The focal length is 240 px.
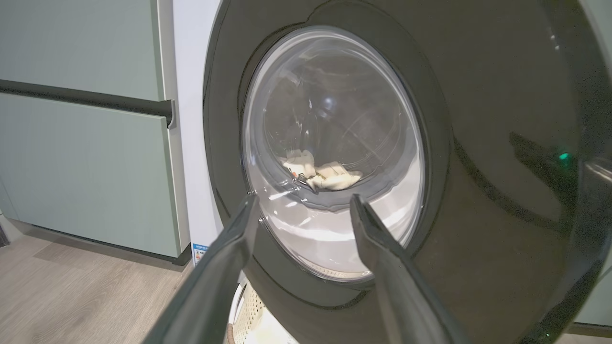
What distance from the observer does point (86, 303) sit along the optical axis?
0.56 m

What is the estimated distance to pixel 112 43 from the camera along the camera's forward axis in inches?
14.89

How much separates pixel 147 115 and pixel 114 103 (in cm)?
7.4

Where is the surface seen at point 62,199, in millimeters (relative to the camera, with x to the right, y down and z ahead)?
(-601, 81, 549)

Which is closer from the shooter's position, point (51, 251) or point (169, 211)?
point (169, 211)

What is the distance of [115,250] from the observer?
0.71 metres

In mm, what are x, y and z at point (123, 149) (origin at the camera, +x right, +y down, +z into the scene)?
(-370, -37, 467)

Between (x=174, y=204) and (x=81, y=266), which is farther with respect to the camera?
(x=81, y=266)

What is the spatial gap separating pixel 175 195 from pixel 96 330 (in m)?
0.37

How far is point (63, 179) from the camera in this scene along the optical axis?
1.708ft

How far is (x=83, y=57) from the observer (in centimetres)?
39.4

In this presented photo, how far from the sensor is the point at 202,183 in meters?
0.48

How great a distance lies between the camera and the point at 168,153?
1.528ft

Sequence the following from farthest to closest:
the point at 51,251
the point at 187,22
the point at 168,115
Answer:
the point at 51,251, the point at 168,115, the point at 187,22

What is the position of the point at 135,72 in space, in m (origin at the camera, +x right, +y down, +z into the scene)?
(-0.295, -0.166, 0.397)

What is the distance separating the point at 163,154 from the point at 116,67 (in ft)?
0.56

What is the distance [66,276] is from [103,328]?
226 mm

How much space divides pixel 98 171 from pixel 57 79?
19.8cm

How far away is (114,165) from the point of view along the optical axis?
0.49 metres

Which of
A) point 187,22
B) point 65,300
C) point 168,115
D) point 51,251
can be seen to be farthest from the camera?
point 51,251

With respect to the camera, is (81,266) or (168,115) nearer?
(168,115)

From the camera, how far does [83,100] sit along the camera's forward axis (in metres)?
0.44

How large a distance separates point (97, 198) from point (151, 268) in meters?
0.27
